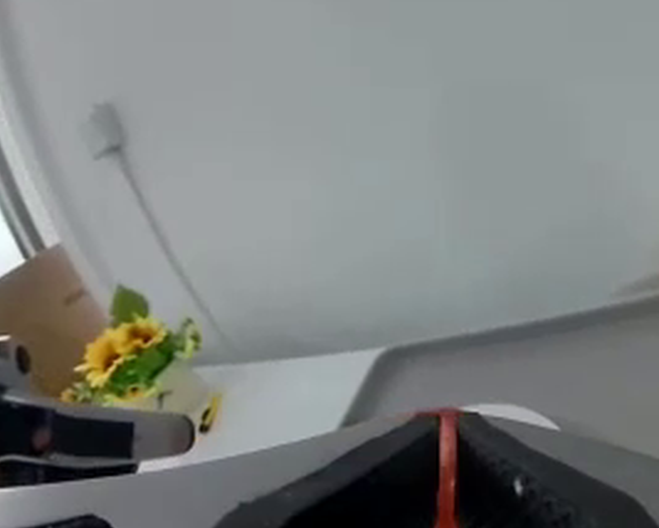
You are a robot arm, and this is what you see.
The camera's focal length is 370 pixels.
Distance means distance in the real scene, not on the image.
> how far is it point (559, 141) to point (127, 398)
Tell me briefly.
Approximately 69.6 centimeters.
> how far is it point (573, 492) to point (507, 60)
Tell me briefly.
Approximately 46.0 centimeters.
> how far is it point (376, 166) to point (642, 117)
Tell me briefly.
Approximately 36.4 centimeters.
> Of point (573, 492) and point (618, 238), which lies nearer to the camera? Answer in a sentence.
The closer one is point (573, 492).
